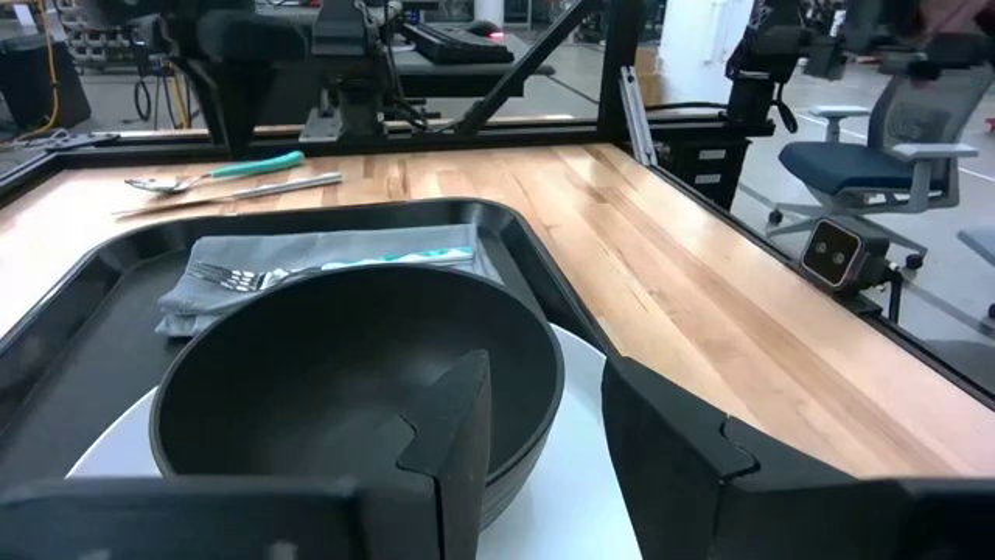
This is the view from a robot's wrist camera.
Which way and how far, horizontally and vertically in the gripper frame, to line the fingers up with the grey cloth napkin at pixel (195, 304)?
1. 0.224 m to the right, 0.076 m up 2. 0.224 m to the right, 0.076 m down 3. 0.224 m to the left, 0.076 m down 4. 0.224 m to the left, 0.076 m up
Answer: 3
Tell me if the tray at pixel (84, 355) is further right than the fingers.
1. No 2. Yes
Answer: 1
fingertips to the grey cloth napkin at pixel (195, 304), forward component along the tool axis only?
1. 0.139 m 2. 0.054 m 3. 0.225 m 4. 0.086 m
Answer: 3
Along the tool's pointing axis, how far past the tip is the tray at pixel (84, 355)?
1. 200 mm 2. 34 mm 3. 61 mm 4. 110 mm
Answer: 1
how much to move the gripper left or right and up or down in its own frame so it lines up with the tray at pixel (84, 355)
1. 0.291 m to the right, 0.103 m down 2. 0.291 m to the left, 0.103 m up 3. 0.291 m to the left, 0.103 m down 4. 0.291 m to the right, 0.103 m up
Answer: 3
